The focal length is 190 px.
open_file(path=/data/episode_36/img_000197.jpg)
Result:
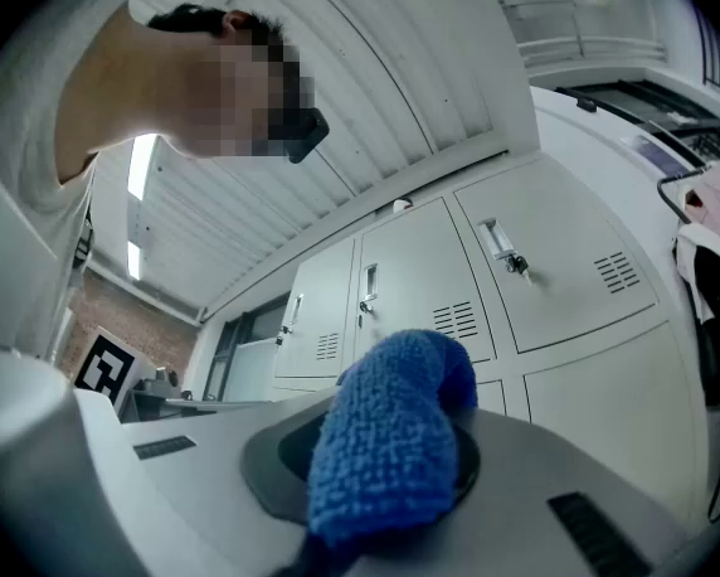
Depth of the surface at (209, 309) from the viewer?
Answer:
3.575 m
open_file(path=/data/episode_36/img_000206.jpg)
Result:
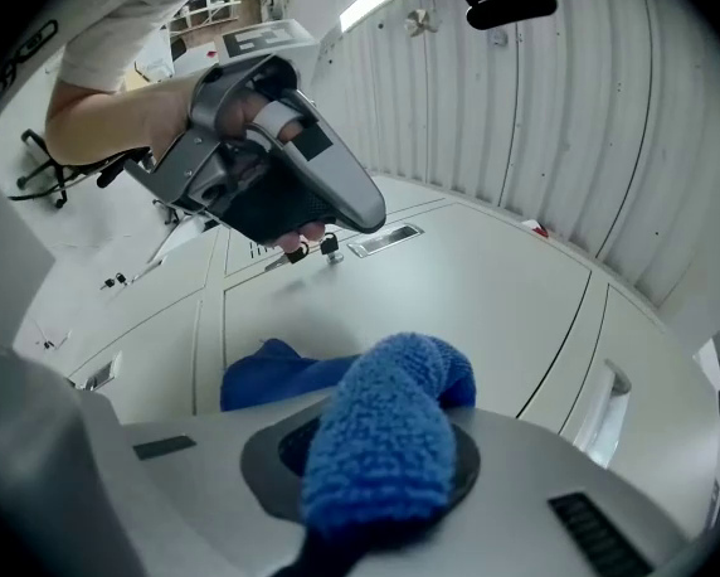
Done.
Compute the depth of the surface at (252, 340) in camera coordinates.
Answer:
0.154 m
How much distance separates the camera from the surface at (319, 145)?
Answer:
0.092 m
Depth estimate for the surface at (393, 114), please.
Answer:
1.491 m
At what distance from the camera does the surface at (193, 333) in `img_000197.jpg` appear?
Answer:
3.528 m
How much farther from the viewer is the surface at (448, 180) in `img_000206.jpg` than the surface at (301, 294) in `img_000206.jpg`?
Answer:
1.192 m
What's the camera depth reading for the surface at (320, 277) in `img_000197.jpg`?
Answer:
0.611 m
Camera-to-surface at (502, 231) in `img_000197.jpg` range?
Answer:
0.307 m
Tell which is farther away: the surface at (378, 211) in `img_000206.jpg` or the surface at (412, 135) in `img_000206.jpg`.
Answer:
The surface at (412, 135) in `img_000206.jpg`
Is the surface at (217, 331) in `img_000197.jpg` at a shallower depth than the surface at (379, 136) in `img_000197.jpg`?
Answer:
No
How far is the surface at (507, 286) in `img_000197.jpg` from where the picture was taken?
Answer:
0.262 m
